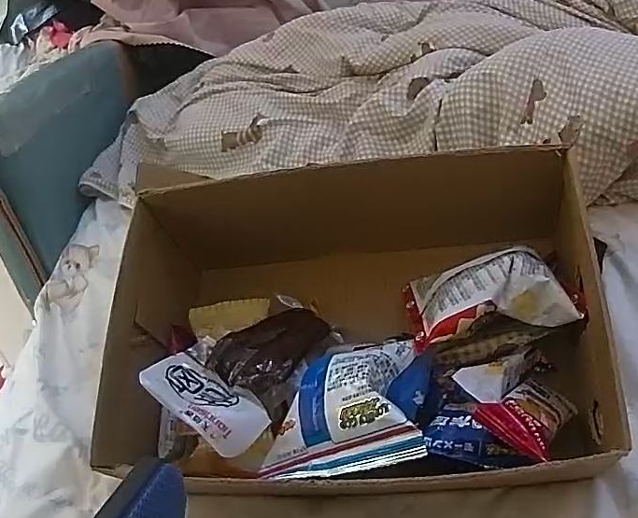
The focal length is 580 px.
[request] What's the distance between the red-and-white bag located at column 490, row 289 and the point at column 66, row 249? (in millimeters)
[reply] Close to 585 mm.
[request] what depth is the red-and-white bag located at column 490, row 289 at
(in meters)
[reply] Estimated at 0.307 m.
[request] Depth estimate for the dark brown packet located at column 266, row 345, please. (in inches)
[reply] That's 13.5 in.
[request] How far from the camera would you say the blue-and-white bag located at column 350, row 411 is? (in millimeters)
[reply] 271 mm or so.
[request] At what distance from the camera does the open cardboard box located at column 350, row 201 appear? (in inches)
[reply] 14.5 in, roughly.
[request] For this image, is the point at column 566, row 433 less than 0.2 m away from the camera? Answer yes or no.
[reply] no
